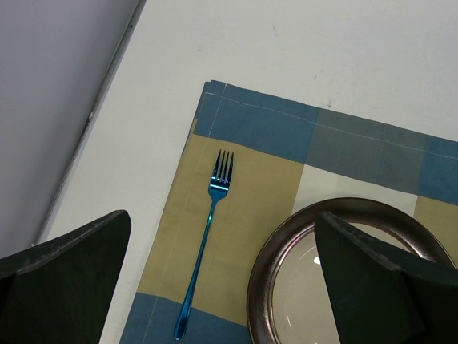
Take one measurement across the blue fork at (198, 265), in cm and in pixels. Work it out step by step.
Actual size ≈ 21.3 cm
Opposite edges: (181, 338), (227, 151)
Size in pixels = √((227 - 181)² + (338 - 151)²) = 193 px
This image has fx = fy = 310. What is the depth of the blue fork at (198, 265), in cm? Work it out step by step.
Distance = focal length × actual size / size in pixels = 310 × 21.3 / 193 = 34.2 cm
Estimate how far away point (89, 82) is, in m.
0.436
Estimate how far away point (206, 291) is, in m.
0.340
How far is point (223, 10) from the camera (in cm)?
44.3
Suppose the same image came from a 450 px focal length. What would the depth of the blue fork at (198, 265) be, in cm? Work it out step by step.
Distance = focal length × actual size / size in pixels = 450 × 21.3 / 193 = 49.7 cm
